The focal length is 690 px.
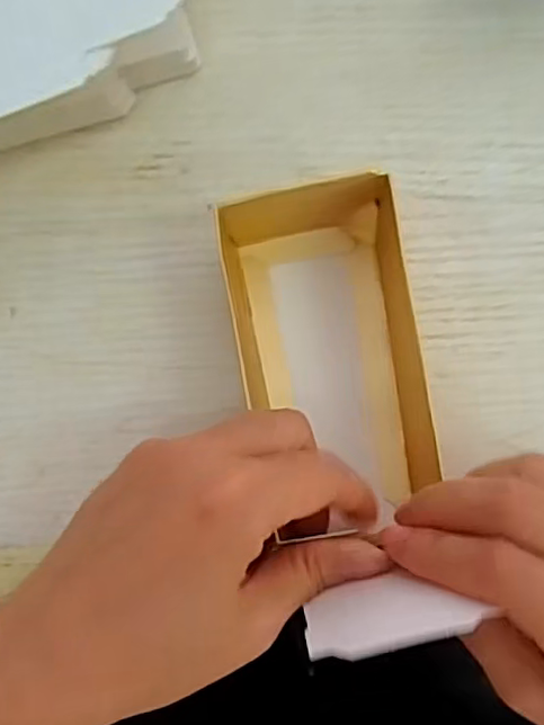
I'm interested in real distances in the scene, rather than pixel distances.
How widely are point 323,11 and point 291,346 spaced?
0.135 m

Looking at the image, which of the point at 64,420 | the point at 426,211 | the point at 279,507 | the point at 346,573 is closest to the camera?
the point at 279,507

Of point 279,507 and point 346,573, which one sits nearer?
point 279,507

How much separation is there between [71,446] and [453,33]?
8.44 inches

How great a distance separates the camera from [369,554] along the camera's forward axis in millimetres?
205

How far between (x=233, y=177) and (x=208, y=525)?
0.506ft

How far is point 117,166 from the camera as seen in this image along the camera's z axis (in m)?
0.277

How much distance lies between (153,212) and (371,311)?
0.090 metres

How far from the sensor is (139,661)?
0.171 metres

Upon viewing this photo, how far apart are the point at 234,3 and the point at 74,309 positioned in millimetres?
135

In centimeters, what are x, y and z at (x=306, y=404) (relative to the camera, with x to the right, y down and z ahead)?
(1.2, 1.7, 25.0)

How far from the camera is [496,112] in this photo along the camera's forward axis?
28.7 cm

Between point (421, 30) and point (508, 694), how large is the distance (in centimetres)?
24.6

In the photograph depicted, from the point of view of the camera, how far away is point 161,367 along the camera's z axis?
0.839 ft

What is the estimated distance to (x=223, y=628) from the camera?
0.180 m

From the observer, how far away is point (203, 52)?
0.956 feet

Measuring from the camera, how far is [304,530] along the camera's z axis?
0.225 m

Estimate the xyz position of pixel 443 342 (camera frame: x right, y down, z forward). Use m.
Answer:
(0.062, -0.005, 0.258)

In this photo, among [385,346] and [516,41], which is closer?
[385,346]

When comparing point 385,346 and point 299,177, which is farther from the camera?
point 299,177

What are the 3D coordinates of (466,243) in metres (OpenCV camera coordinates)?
(0.071, -0.041, 0.270)

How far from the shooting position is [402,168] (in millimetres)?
278

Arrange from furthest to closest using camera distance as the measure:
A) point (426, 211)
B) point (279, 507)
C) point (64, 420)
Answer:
1. point (426, 211)
2. point (64, 420)
3. point (279, 507)
